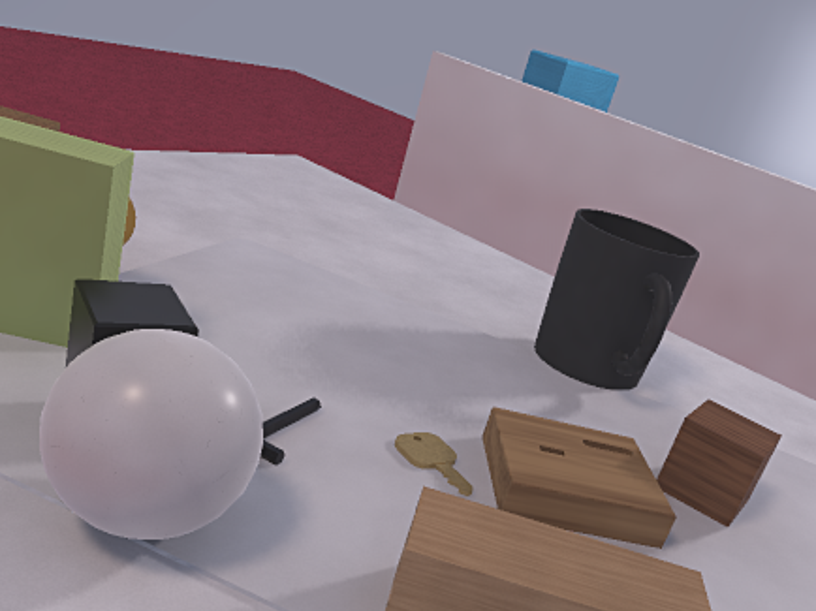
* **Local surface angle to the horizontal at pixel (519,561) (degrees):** 0
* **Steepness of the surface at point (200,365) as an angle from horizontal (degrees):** 22
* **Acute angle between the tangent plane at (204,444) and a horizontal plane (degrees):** 63
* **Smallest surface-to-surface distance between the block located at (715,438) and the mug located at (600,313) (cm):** 4.8
